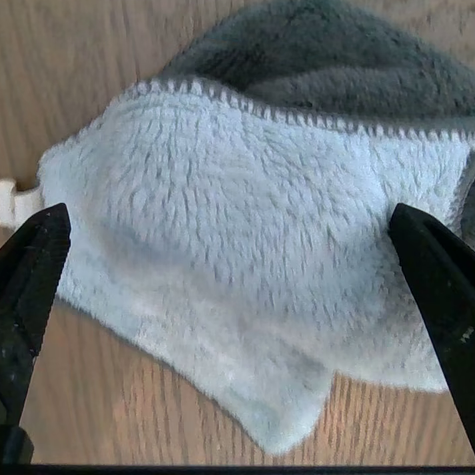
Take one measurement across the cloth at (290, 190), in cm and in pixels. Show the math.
Physical span ≈ 14.8 cm
Opposite edges: (162, 361), (408, 34)
Apparent span = √((408 − 162)² + (361 − 34)²) = 409 px
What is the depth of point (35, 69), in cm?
14.5
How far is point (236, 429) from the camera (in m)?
0.21
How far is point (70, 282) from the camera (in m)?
0.17
